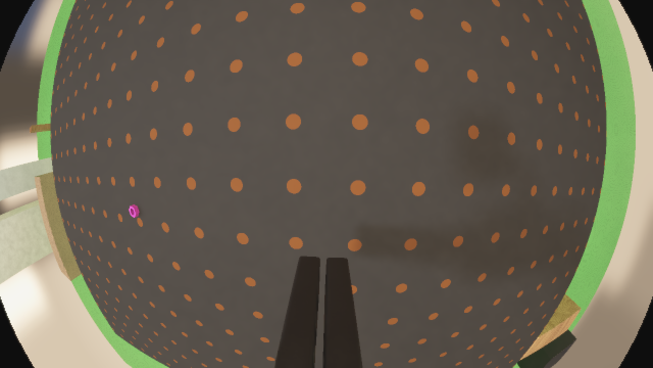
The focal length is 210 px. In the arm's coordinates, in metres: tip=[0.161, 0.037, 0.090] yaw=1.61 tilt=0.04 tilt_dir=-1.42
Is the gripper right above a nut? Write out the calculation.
Nut: pixel (134, 211)
Going straight down, the gripper lands at: (327, 236)
Offset right in the image ~ -0.166 m
Offset up in the image ~ 0.001 m
Image right, in the arm's axes = (cos(yaw), sin(yaw)) = (cos(1.61), sin(1.61)) = (-0.039, 0.999)
Image up, in the arm's axes = (-sin(yaw), cos(yaw)) = (-0.999, -0.039)
Move = offset right * image right + offset up * image up = -0.166 * (-0.039, 0.999) + 0.001 * (-0.999, -0.039) = (0.005, -0.166) m
Target = tip + move = (0.161, 0.037) + (0.005, -0.166) = (0.166, -0.129) m
Distance to move = sqrt(0.005**2 + (-0.166)**2) = 0.166 m
Lined up (within 0.02 m)? 0.166 >= 0.02, so no
